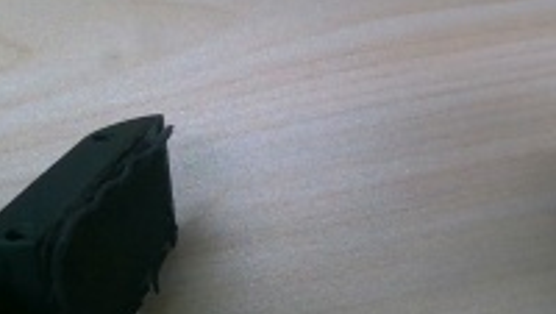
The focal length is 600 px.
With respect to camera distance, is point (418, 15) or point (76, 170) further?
point (418, 15)

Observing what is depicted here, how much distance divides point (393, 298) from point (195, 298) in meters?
0.032

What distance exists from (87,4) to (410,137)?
7.4 cm

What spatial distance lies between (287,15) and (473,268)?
0.064 meters

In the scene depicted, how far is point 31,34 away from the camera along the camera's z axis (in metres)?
0.129

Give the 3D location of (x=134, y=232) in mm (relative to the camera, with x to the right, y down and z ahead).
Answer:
(-17, 9, 76)

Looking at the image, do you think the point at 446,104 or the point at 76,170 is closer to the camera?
the point at 76,170

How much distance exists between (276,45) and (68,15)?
4.5 cm

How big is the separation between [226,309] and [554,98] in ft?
0.240

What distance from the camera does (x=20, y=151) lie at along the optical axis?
11.7 cm

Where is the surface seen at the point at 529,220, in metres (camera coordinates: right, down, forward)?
(0.044, 0.011, 0.102)

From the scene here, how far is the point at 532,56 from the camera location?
11.7 cm

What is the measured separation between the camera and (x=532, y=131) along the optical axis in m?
0.110

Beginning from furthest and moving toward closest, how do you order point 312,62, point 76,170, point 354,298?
point 312,62, point 354,298, point 76,170

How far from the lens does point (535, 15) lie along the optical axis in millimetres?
122

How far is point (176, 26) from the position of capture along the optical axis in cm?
12.7

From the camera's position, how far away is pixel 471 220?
10.3 cm

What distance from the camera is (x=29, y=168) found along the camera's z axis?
11.5 centimetres

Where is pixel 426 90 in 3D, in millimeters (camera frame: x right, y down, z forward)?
(29, -13, 116)

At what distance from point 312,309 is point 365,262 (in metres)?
0.012

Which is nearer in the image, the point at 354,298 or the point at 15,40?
the point at 354,298

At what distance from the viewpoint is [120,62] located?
0.124 metres

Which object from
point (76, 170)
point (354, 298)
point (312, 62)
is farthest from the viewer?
point (312, 62)
